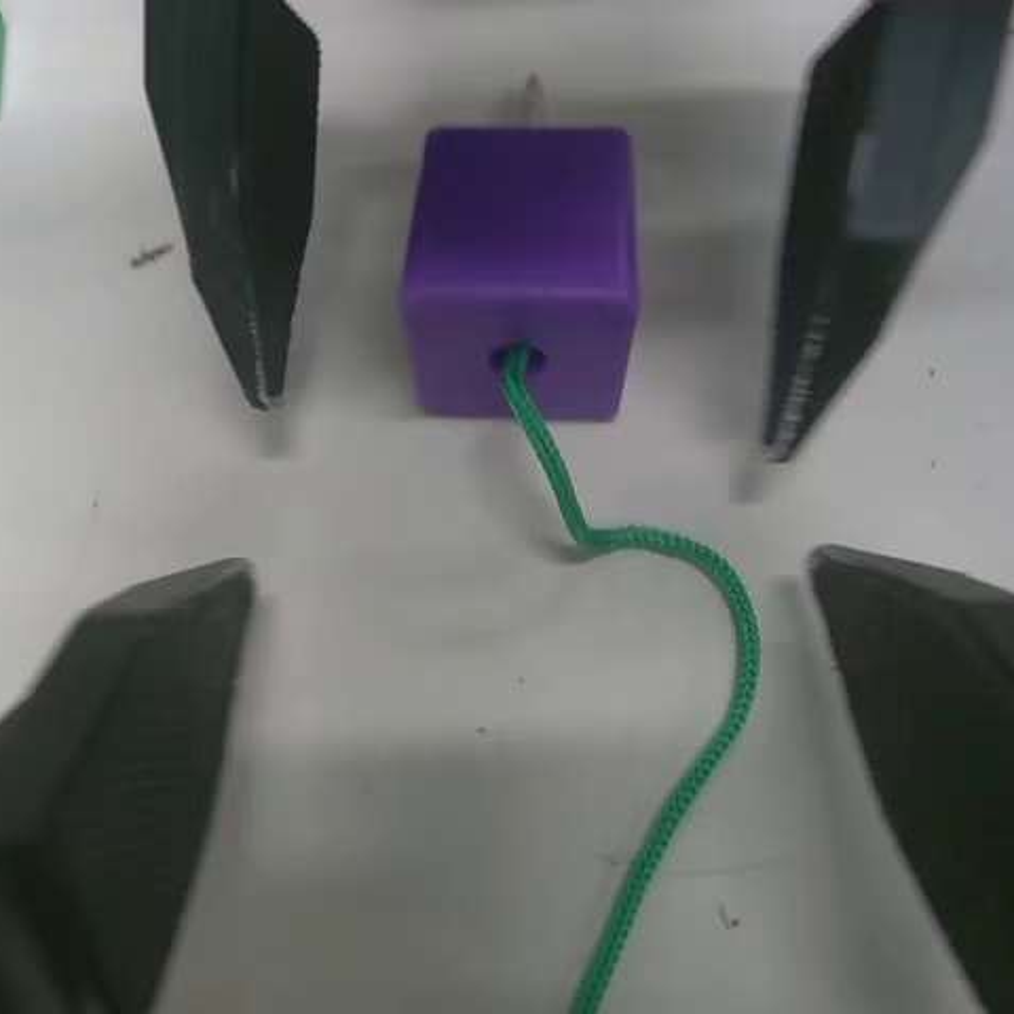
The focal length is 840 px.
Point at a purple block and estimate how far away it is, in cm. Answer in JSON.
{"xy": [522, 252], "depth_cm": 10.3}
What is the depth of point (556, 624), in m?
0.11
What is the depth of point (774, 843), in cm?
9.6
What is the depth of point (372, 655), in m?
0.11
